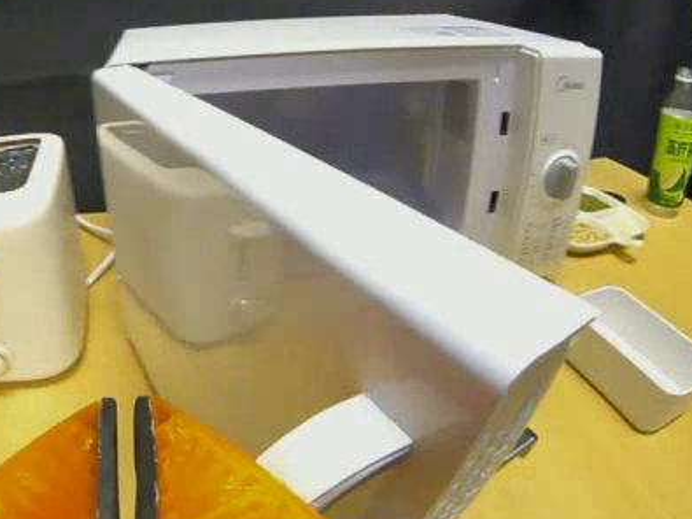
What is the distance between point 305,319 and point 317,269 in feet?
0.068

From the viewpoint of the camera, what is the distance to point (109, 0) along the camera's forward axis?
0.599 meters

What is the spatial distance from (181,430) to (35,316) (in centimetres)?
27.5

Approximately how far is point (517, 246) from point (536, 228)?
0.025 metres

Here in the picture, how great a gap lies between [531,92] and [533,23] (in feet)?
1.736

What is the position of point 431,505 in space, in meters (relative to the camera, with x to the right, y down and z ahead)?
(0.026, 0.067, 0.125)

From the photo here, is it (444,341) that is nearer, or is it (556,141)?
(444,341)

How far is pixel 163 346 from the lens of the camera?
0.312 metres

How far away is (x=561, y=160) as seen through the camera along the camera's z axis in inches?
17.92

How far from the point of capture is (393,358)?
12.3 cm

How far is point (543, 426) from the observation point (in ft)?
1.256

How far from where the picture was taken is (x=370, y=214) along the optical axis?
148mm

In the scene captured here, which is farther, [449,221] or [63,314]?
[449,221]

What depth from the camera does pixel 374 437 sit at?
0.414 ft

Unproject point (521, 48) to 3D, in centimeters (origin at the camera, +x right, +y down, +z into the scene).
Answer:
(15.6, -18.0, 41.6)

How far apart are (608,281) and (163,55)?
0.501 meters

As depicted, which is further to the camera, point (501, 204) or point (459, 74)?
point (501, 204)

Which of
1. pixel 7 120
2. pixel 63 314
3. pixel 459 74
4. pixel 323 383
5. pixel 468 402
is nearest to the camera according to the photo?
pixel 468 402

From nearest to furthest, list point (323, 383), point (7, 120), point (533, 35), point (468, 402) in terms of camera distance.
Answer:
point (468, 402), point (323, 383), point (533, 35), point (7, 120)

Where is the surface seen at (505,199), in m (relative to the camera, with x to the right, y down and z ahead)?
(0.147, -0.054, 0.493)

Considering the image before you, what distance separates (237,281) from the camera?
0.187m

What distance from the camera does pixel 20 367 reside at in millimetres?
353

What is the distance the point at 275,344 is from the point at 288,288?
2.7cm
